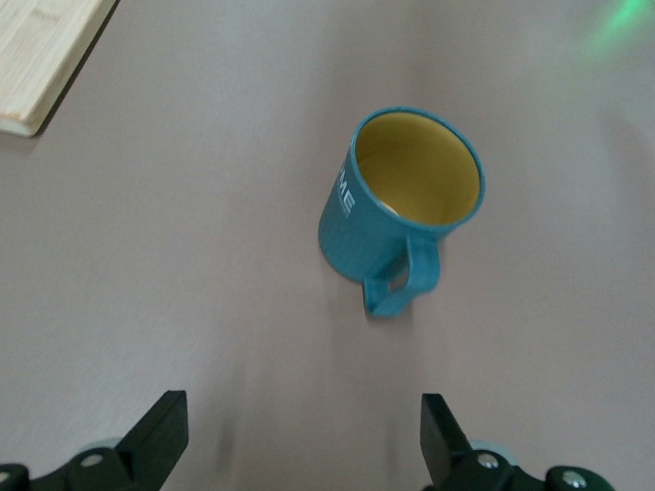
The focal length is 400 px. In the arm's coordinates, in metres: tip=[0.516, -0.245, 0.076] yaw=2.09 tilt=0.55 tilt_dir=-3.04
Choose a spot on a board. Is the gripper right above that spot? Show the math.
Board: pixel (41, 61)
Where the gripper would land: (283, 406)
Error right in the picture ~ -0.174 m
Error up in the picture ~ 0.219 m
Picture right, in the arm's axes = (cos(yaw), sin(yaw)) = (cos(2.09), sin(2.09)) = (-0.496, 0.868)
Picture up, in the arm's axes = (-sin(yaw), cos(yaw)) = (-0.868, -0.496)
Move = error right * picture right + error up * picture up = -0.174 * (-0.496, 0.868) + 0.219 * (-0.868, -0.496) = (-0.104, -0.260) m
New position = tip + move = (0.516, -0.245) + (-0.104, -0.260) = (0.412, -0.505) m
Length of the move = sqrt((-0.104)**2 + (-0.260)**2) = 0.280 m
Lined up (within 0.02 m)? 0.280 >= 0.02, so no
